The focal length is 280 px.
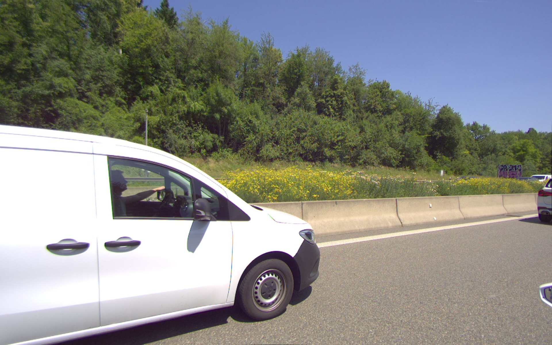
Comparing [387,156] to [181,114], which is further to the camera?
[387,156]

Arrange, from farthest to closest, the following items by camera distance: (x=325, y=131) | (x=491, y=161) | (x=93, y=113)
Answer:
(x=491, y=161) > (x=325, y=131) > (x=93, y=113)

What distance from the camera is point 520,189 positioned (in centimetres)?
1450

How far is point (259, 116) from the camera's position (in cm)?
3548

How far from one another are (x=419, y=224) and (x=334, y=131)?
33991 mm

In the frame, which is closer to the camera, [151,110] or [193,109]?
[151,110]

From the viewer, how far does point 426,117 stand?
61.5m

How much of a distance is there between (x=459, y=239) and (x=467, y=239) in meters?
0.21

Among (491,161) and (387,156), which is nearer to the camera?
(387,156)

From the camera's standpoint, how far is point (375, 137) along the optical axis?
167 ft

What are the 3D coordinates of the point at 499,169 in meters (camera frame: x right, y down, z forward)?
(52.29, -1.23, 66.74)

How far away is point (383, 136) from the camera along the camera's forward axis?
53406mm

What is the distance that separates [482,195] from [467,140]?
269ft

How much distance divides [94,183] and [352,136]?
4346 cm

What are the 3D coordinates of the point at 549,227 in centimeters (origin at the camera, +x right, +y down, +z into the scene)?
(823, 153, 857)

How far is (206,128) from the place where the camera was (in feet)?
120

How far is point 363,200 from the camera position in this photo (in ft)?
26.0

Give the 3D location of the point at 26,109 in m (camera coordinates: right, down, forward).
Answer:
(-24.06, -6.02, 27.10)

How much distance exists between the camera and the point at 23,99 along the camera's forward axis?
25931 mm

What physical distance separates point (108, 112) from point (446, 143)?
63.8 meters

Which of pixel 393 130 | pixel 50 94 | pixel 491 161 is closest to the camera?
pixel 50 94

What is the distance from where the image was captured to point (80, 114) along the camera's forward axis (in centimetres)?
2929

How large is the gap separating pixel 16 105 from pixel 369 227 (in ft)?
107
